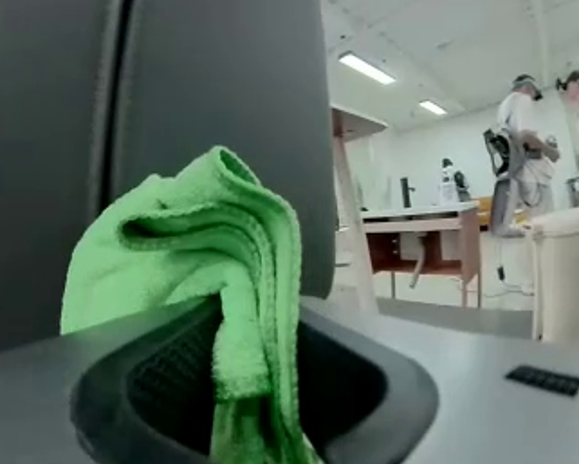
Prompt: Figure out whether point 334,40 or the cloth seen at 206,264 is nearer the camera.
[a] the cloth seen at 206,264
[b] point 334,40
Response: [a]

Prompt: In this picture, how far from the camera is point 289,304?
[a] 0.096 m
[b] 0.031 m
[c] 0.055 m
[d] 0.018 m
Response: [a]

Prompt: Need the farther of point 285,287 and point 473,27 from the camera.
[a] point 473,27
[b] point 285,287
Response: [a]

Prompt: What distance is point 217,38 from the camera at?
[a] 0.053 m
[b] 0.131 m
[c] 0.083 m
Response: [b]

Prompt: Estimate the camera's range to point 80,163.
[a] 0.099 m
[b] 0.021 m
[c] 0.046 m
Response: [a]

